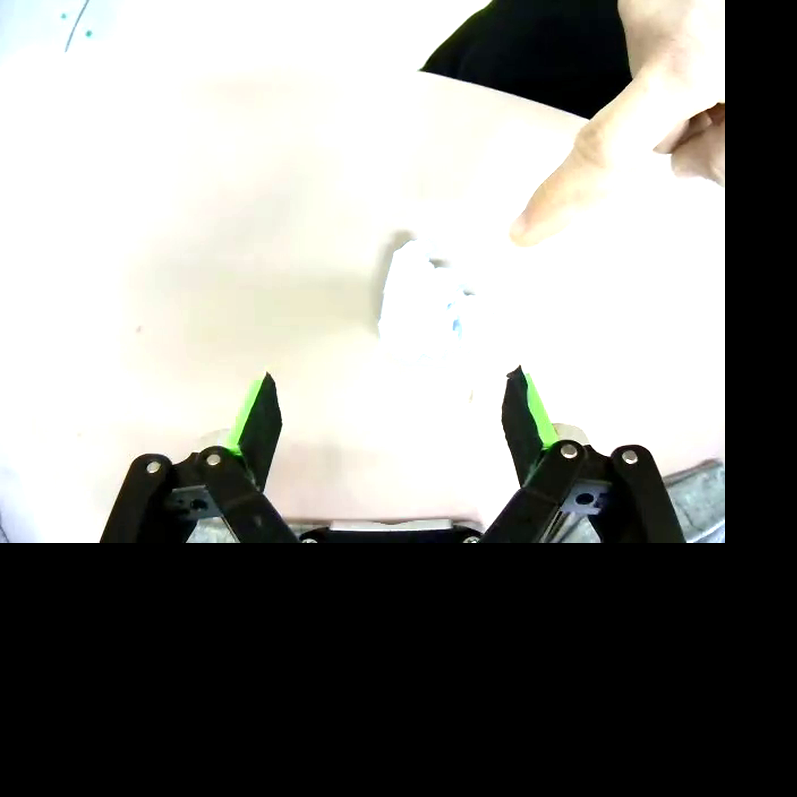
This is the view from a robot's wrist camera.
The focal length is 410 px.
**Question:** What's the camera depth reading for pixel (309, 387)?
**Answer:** 8.5 in

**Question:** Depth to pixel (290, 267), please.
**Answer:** 7.8 in

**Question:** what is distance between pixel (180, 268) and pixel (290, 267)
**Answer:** 2.2 in

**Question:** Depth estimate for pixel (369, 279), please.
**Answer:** 8.1 in

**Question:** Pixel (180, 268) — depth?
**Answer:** 7.5 in

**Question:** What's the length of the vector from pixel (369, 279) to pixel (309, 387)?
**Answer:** 2.7 in

